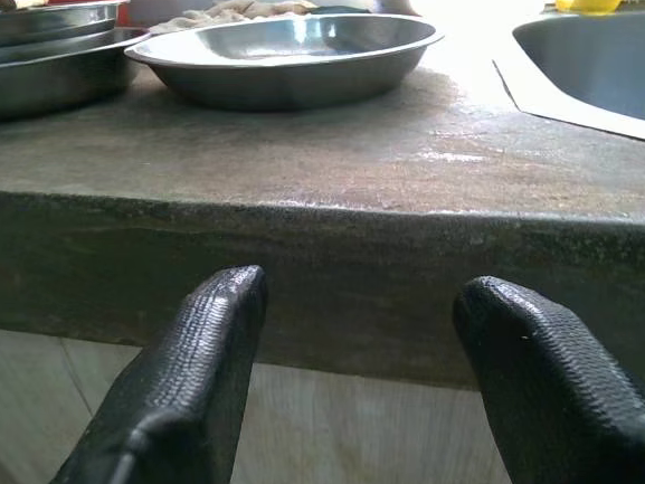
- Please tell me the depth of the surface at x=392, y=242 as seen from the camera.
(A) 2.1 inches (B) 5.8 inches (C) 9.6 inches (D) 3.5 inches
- (B) 5.8 inches
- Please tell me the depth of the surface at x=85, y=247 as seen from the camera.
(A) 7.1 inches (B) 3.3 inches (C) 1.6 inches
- (A) 7.1 inches
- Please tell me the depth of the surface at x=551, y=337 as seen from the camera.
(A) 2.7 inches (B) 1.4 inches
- (A) 2.7 inches
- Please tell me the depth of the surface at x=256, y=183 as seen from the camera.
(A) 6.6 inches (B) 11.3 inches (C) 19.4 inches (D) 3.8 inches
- (A) 6.6 inches
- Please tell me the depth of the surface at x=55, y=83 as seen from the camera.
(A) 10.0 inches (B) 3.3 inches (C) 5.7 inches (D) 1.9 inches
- (A) 10.0 inches
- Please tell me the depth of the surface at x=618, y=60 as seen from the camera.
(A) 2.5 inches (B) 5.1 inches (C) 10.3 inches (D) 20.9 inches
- (D) 20.9 inches
